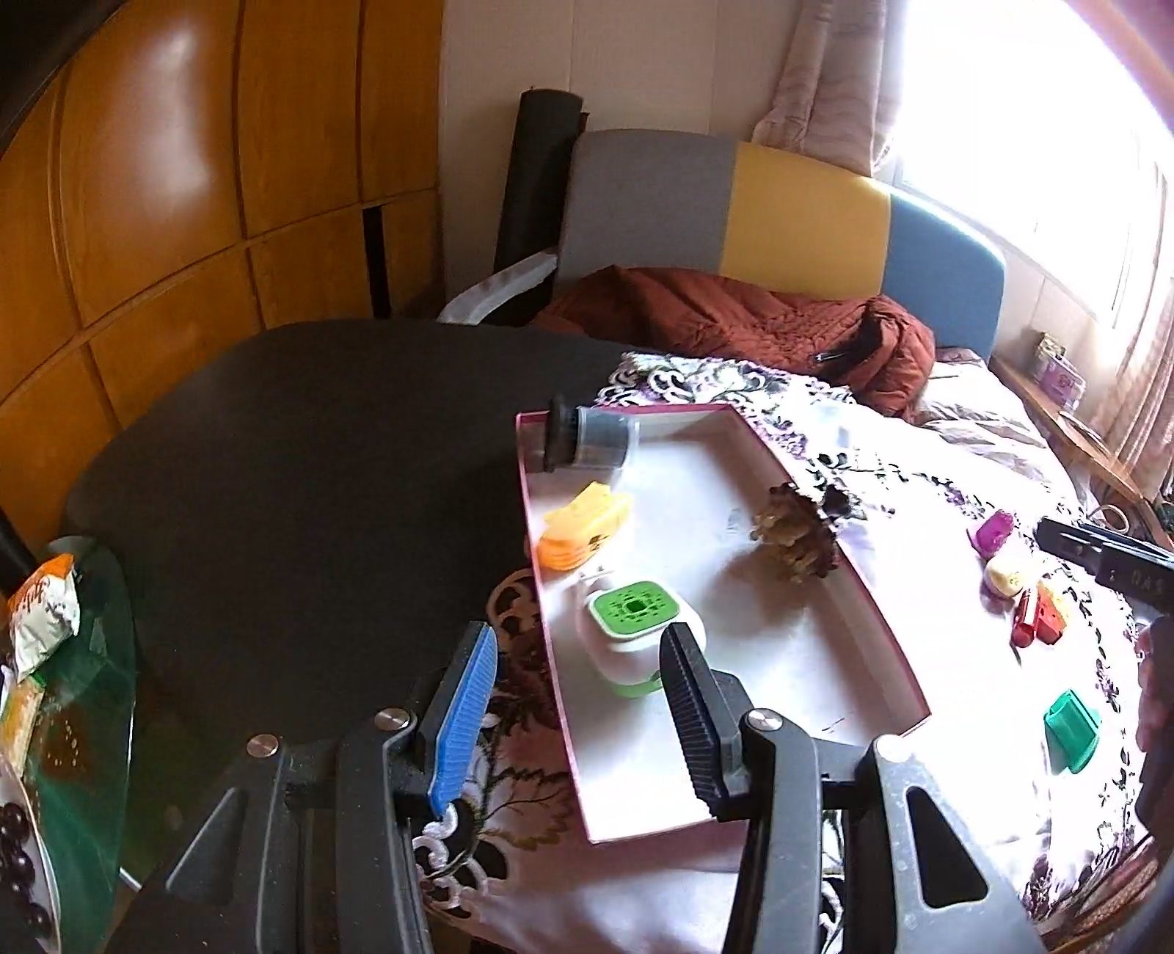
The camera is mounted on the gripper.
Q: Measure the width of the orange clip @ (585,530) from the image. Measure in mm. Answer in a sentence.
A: From the image, the width of the orange clip @ (585,530) is estimated at 35 millimeters.
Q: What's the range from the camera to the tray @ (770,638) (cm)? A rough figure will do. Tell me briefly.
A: From the lens, the tray @ (770,638) is about 24 centimeters away.
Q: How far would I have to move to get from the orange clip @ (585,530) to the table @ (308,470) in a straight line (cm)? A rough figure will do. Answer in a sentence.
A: The orange clip @ (585,530) and the table @ (308,470) sit about 25 centimeters from each other.
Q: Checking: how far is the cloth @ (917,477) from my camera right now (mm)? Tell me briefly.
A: The depth of the cloth @ (917,477) is 376 millimeters.
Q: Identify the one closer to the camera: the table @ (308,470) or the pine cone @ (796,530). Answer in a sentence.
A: For the table @ (308,470) versus the pine cone @ (796,530), closer to the camera is the pine cone.
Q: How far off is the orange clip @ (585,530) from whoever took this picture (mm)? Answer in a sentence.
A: The distance between the lens and the orange clip @ (585,530) is 264 millimeters.
